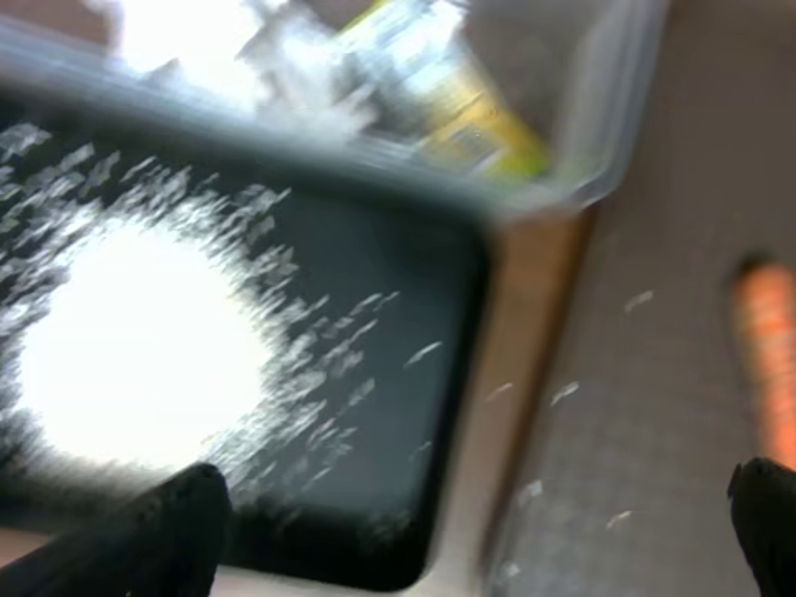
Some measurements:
Is the yellow-green packet at (473,116) less than 11 cm from the gripper's fingertips? Return a boolean. Answer: false
